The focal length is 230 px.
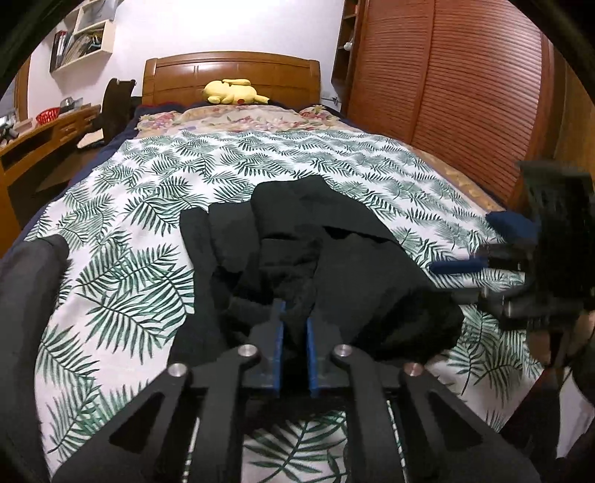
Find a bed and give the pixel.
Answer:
(130, 207)

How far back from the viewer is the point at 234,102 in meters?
1.310

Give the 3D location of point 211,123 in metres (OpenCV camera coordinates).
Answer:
(-0.474, -0.697, 1.089)

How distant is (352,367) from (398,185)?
2.027 ft

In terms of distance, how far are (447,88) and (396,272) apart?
1.173m

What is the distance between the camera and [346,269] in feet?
0.560

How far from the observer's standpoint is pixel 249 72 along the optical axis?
137.7 cm

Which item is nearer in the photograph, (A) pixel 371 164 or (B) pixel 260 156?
(B) pixel 260 156

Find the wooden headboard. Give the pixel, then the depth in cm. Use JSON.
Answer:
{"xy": [230, 70], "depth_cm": 131.9}

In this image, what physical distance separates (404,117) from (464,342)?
4.239 ft

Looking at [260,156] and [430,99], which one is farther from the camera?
[430,99]

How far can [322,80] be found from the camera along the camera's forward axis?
1692 millimetres

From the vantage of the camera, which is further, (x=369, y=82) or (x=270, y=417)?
(x=369, y=82)

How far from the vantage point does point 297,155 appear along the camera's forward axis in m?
0.669

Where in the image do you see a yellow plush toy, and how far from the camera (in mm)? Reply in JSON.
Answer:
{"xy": [232, 90], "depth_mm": 1272}

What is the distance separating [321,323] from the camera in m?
0.101

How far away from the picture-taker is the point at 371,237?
21.7 centimetres

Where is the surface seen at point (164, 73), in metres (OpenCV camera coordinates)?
(-0.986, -1.313, 1.130)

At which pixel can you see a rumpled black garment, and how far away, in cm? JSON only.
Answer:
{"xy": [316, 252], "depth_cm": 17.9}

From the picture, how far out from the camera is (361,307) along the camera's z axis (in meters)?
0.148

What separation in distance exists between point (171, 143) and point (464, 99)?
1.261 metres
